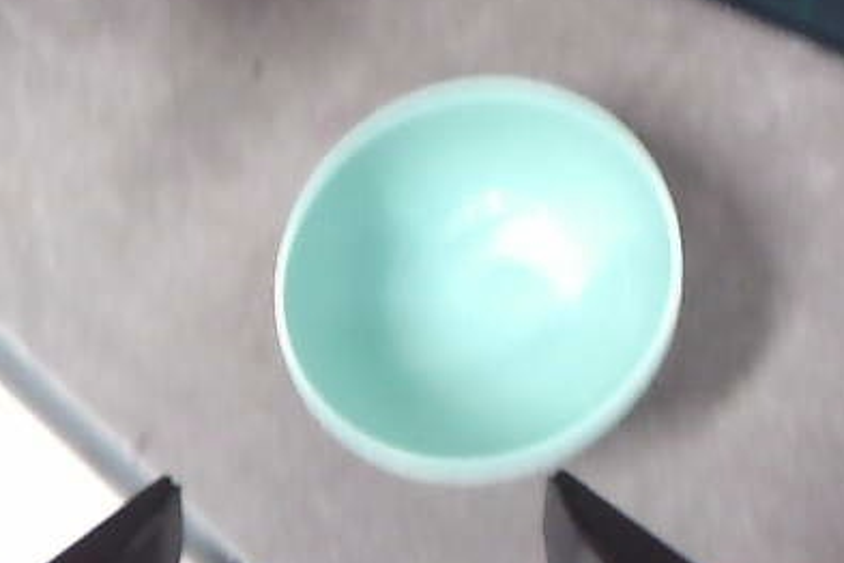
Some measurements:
Question: Estimate the camera's range to the teal bowl.
Answer: 0.335 metres

Question: Do you know how wide the teal bowl is?
Answer: 0.123 metres

